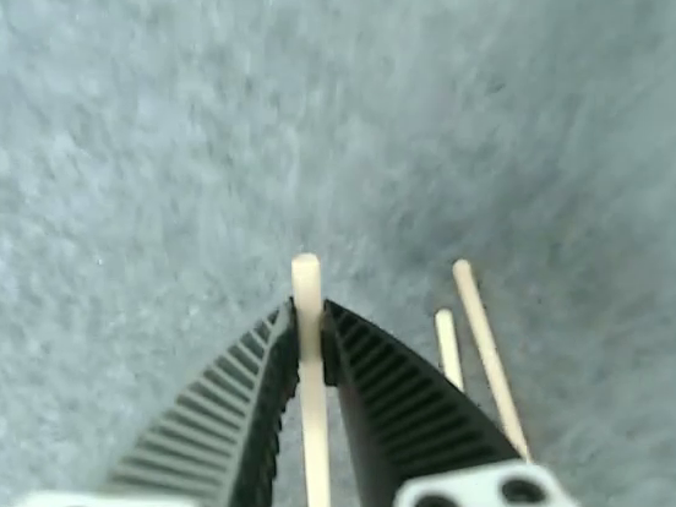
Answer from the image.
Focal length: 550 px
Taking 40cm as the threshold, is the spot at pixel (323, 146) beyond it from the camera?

no

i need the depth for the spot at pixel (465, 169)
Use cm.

From where the picture was taken, the spot at pixel (465, 169) is about 18.7cm away.

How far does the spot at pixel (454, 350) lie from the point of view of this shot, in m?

Relative to the camera, the spot at pixel (454, 350) sits at a depth of 0.196m.

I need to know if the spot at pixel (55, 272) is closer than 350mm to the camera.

yes

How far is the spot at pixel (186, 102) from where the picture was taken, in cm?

Measured from the camera, the spot at pixel (186, 102) is 17.7cm away.

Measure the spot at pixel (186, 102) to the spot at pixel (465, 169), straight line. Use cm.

The distance separating the spot at pixel (186, 102) and the spot at pixel (465, 169) is roughly 9.4cm.

